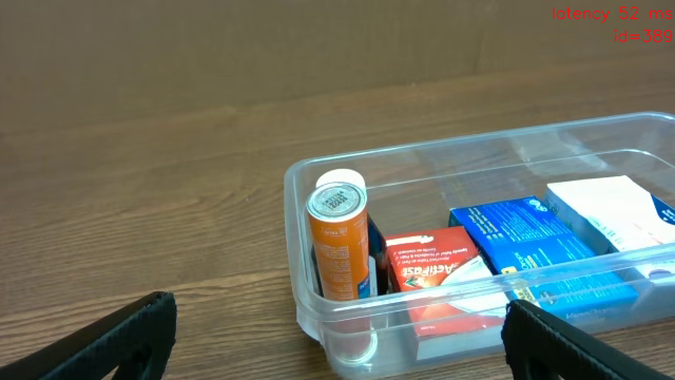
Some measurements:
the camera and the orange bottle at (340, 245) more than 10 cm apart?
yes
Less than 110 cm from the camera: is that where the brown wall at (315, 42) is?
yes
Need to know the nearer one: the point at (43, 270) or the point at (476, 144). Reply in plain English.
Looking at the point at (43, 270) and the point at (476, 144), the camera sits closer to the point at (476, 144).
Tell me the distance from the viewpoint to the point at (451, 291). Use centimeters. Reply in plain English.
Looking through the camera, the point at (451, 291) is about 17 cm away.
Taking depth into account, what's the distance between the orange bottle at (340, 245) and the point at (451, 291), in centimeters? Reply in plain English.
As the crow flies, the orange bottle at (340, 245) to the point at (451, 291) is 6 cm.
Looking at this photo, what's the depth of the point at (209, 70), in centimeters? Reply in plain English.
The point at (209, 70) has a depth from the camera of 55 cm.
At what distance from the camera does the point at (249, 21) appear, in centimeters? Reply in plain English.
Seen from the camera, the point at (249, 21) lies at a depth of 52 cm.
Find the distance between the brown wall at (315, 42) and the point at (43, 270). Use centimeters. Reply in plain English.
Measured in 3D, the distance from the brown wall at (315, 42) to the point at (43, 270) is 46 cm.
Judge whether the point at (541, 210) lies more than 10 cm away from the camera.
yes
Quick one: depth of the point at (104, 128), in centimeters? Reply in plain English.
From the viewpoint of this photo, the point at (104, 128) is 55 cm away.
